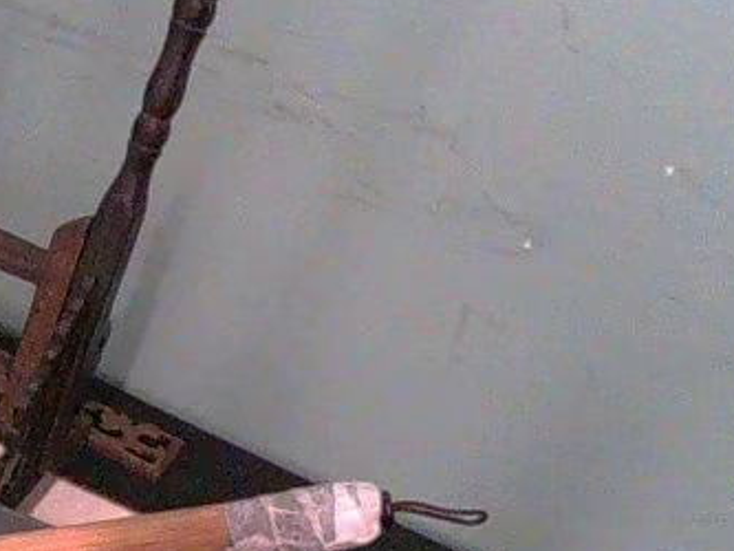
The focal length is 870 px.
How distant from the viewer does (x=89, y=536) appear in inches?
7.12

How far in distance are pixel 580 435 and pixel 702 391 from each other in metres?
0.06

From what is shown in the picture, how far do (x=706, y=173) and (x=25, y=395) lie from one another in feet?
0.93

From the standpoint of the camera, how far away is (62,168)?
0.41m

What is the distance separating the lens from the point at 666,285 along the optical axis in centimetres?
39.7

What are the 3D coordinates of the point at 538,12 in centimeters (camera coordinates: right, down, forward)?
(6.7, -10.5, 37.1)

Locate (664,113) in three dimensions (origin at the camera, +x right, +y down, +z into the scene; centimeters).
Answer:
(11.8, -6.4, 37.7)

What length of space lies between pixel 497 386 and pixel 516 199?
8.9 centimetres

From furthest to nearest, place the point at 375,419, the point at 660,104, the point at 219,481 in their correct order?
the point at 375,419
the point at 219,481
the point at 660,104

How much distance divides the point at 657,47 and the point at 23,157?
288 millimetres

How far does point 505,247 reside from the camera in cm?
40.1

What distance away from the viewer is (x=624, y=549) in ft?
1.43

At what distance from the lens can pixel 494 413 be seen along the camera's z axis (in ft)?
1.39

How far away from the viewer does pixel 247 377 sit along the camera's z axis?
43.5cm

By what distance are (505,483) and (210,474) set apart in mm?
145

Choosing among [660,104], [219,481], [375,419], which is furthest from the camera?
[375,419]

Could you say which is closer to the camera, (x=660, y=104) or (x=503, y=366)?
(x=660, y=104)

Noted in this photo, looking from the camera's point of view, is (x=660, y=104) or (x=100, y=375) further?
(x=100, y=375)

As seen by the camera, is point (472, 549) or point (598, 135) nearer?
point (598, 135)

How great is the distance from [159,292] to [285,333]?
0.07 metres

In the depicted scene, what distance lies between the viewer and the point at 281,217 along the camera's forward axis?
40.9 centimetres

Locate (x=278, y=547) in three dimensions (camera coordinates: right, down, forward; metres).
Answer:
(-0.019, 0.058, 0.181)

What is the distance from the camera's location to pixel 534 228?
1.301 ft
